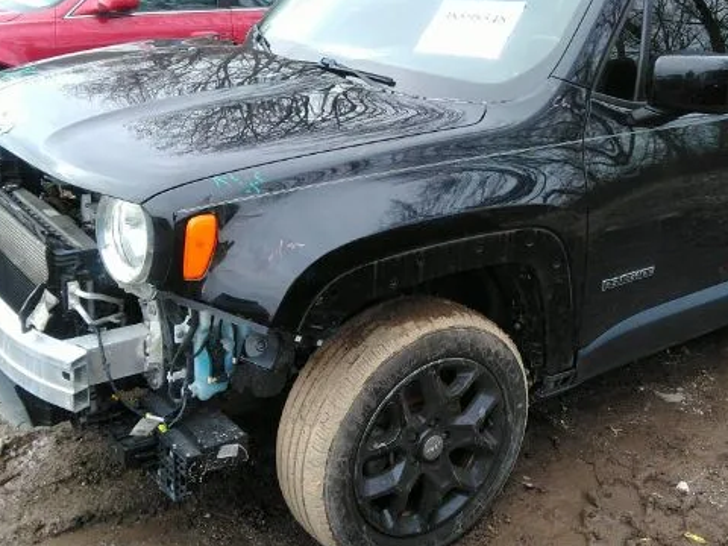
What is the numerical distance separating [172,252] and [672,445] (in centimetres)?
222

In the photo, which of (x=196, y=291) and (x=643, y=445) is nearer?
(x=196, y=291)

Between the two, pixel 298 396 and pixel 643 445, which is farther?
pixel 643 445

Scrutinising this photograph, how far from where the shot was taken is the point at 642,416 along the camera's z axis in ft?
12.7

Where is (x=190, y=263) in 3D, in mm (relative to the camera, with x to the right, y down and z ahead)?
(-422, -26, 2379)

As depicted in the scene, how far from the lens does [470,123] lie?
2.82 m

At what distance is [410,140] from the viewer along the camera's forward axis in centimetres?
268

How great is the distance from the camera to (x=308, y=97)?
9.85 ft

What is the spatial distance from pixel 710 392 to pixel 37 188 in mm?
2832

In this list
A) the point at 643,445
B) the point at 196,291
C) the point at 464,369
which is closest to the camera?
the point at 196,291

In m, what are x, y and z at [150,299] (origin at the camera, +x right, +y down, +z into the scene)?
(-0.55, 0.07, 2.53)

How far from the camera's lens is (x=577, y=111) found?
2.94m

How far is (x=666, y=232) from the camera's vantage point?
3245 mm

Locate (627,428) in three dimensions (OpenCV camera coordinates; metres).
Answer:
(1.05, 0.62, 3.77)

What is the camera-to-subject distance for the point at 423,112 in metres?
2.89

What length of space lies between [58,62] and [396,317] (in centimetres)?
174

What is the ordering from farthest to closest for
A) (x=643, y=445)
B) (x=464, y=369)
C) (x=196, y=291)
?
(x=643, y=445) > (x=464, y=369) > (x=196, y=291)

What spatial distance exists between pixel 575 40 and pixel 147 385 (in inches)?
65.5

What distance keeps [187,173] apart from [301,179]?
0.28m

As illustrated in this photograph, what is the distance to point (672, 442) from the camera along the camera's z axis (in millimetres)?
3679

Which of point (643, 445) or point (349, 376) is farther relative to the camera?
point (643, 445)

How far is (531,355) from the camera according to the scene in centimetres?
311

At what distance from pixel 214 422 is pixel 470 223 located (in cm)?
89
